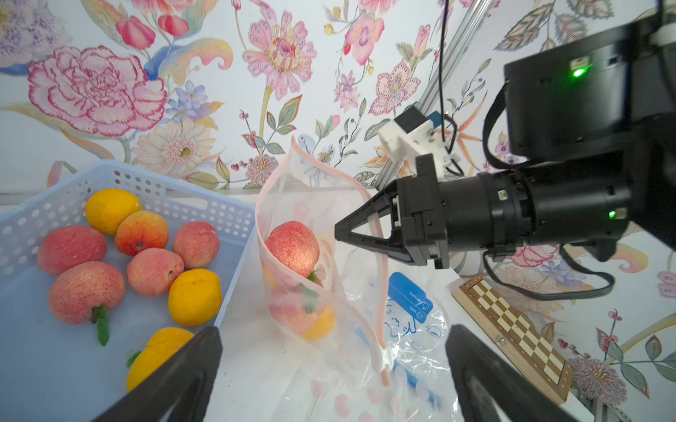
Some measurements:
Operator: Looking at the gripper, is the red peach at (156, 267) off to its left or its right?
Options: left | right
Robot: left
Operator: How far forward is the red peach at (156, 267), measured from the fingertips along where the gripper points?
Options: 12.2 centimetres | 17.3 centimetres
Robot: 17.3 centimetres
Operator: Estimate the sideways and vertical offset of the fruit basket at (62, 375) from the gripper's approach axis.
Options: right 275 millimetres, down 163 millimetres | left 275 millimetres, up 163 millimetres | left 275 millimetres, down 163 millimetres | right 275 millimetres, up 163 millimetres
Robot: left 275 millimetres, down 163 millimetres
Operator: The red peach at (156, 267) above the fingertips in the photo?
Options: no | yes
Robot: yes
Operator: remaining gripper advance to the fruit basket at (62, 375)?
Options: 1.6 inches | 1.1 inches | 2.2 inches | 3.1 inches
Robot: 3.1 inches
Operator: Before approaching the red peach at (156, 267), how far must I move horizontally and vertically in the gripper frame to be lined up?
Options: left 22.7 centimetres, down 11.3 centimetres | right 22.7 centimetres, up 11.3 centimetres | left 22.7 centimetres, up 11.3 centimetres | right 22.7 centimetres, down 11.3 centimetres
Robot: left 22.7 centimetres, down 11.3 centimetres
